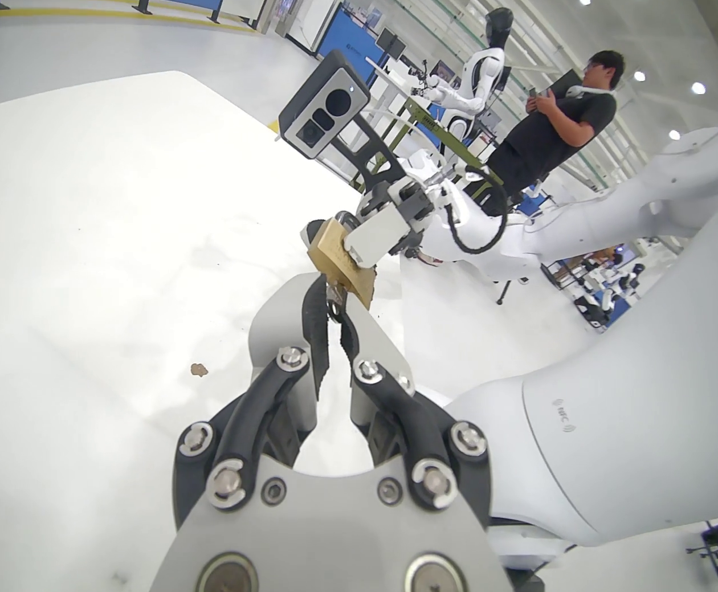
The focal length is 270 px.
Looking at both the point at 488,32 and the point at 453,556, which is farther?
the point at 488,32

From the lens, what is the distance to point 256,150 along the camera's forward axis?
50.4cm

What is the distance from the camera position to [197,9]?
2.762m

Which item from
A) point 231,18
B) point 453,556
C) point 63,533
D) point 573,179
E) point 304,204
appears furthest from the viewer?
point 573,179

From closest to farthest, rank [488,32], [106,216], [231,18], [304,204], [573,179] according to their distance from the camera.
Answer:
[106,216] → [304,204] → [488,32] → [231,18] → [573,179]

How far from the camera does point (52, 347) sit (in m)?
0.167

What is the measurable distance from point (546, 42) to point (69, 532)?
671.2 cm

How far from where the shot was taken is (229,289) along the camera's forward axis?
29.0cm

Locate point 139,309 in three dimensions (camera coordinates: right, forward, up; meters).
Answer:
(-0.191, 0.220, -0.012)

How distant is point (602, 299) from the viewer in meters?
4.480

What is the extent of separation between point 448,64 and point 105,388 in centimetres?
636.0

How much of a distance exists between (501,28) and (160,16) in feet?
9.823

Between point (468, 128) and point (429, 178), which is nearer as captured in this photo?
point (429, 178)

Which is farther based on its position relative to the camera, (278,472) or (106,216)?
(106,216)

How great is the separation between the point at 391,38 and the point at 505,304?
382.0 cm

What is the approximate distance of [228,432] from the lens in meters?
0.066

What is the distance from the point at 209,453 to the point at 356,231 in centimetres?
11.4

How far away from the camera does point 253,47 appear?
3.322m

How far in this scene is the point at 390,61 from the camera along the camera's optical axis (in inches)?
149.23

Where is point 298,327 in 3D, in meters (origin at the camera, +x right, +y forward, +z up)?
(-0.021, 0.095, -0.011)

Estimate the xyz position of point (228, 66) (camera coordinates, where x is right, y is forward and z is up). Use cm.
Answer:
(-126.6, 250.1, 225.5)

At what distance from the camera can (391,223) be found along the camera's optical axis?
0.522 ft

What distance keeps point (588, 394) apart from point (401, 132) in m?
1.620
